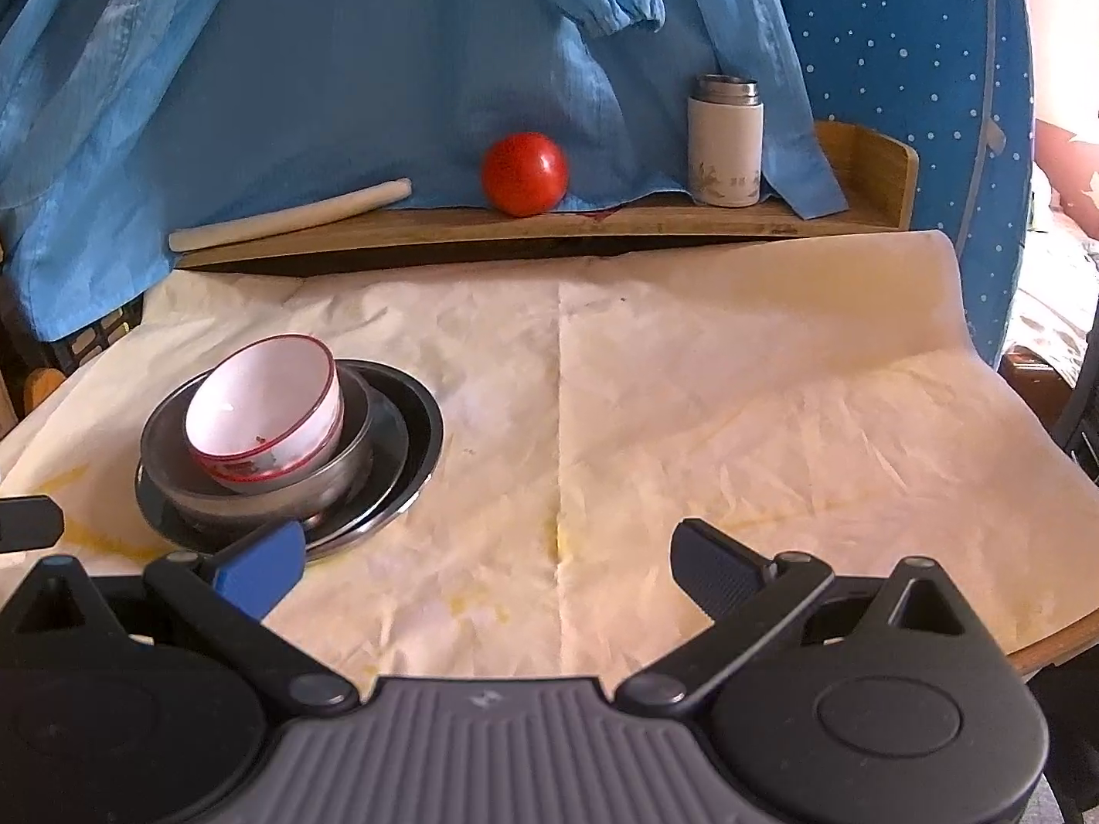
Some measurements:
If the robot clears objects from right to left in the image, which does it pick first, the white roll or the white flask?
The white flask.
Does a tool sliding straight from the white roll to the red tomato located at column 525, row 173 move toward the image's right edge?
Yes.
Starting at the red tomato located at column 525, row 173 and applying the offset to the white flask twice, on which side of the white flask do you land, right or left?
Right.
Would the steel bowl located at column 319, row 474 be cut away before the middle if you cropped the photo bit by bit from its left side?
Yes.
